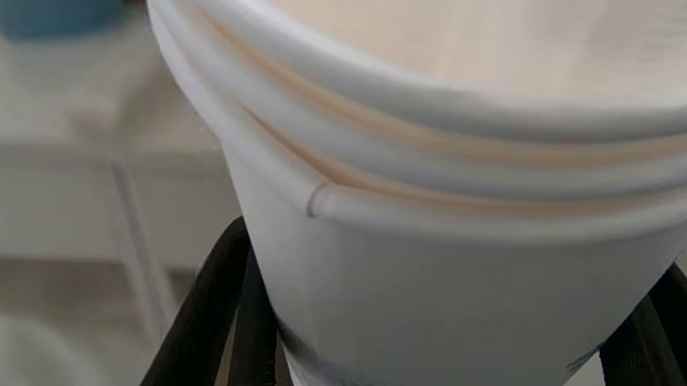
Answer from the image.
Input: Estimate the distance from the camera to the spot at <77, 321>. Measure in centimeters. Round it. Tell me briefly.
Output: About 77 cm.
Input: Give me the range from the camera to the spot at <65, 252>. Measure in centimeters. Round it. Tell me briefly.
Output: 54 cm.
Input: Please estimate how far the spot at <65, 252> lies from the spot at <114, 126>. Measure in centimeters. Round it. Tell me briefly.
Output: Around 13 cm, point to point.
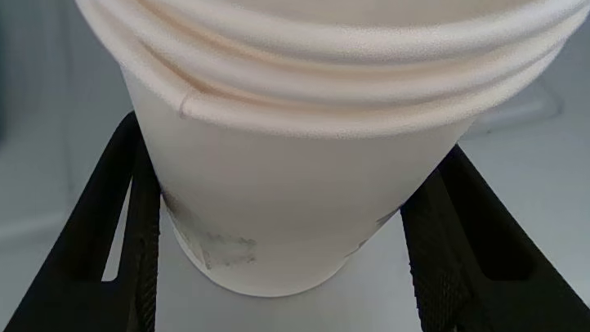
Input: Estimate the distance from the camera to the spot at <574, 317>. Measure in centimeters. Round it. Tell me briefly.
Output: About 9 cm.
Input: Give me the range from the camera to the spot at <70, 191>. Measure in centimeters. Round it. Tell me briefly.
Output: 16 cm.
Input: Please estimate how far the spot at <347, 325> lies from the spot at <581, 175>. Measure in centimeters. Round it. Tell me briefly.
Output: Around 9 cm, point to point.
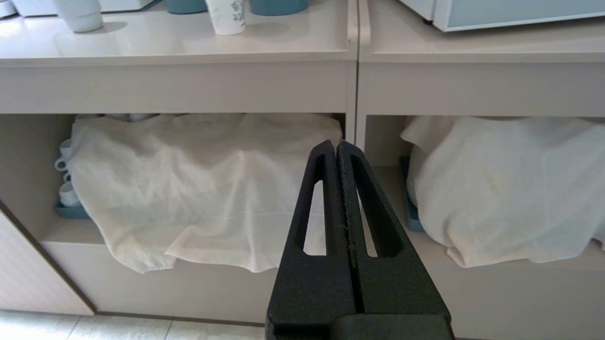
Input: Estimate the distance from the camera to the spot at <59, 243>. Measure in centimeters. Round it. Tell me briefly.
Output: About 90 cm.
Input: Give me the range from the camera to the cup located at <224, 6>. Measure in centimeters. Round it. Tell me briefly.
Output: 54 cm.
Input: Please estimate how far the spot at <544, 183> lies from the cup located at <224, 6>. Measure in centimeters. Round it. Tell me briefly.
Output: Around 70 cm, point to point.
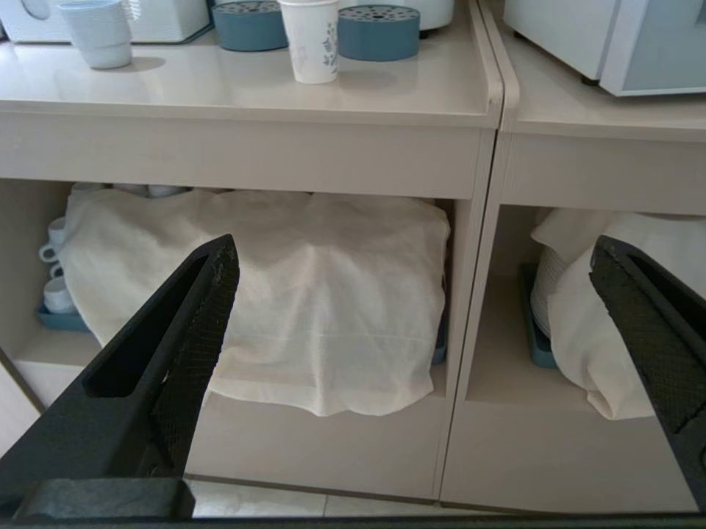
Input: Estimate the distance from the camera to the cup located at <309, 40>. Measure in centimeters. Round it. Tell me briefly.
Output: About 55 cm.
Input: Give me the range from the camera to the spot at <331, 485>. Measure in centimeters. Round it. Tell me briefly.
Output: 104 cm.
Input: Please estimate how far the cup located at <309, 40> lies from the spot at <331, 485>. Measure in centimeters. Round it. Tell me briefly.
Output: Around 88 cm, point to point.
